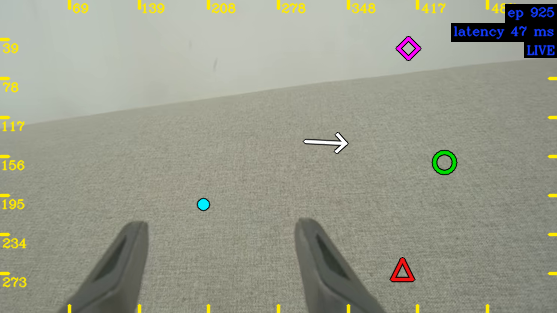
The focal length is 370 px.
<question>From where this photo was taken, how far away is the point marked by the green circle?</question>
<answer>About 27.0 cm from the camera.</answer>
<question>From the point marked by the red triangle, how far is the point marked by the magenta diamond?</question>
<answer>The distance is about 49.0 cm.</answer>
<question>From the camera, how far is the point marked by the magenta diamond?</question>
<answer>Maybe 61.3 cm.</answer>
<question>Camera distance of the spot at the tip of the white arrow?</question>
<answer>30.5 cm, roughly.</answer>
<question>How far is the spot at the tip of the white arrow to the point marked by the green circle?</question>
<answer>I'd say 7.3 cm.</answer>
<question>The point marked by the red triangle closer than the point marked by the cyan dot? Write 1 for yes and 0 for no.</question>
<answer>1</answer>
